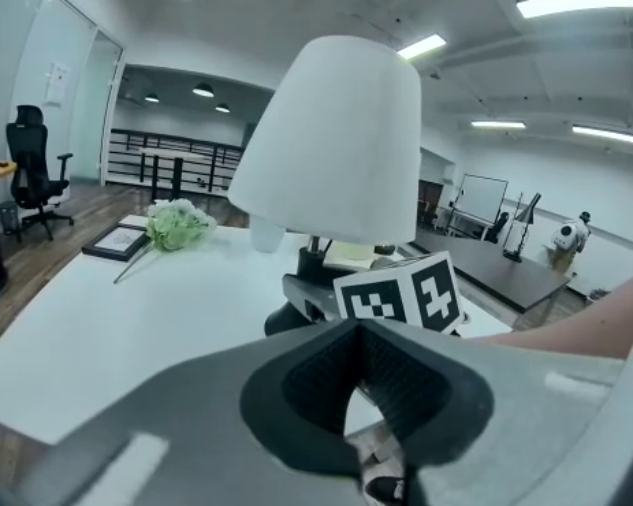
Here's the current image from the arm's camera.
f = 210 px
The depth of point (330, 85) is 14.5cm.
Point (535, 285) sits 68.9cm from the camera.
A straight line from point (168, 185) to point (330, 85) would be 396.0cm long.
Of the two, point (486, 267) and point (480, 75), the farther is point (480, 75).
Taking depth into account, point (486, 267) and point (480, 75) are 378.8cm apart.
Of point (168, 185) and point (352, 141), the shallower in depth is point (352, 141).
